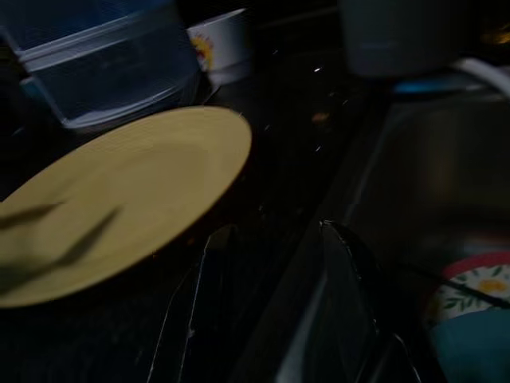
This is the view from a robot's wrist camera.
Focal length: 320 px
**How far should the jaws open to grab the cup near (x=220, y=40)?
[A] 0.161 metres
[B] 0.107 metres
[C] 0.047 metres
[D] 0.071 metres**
[D]

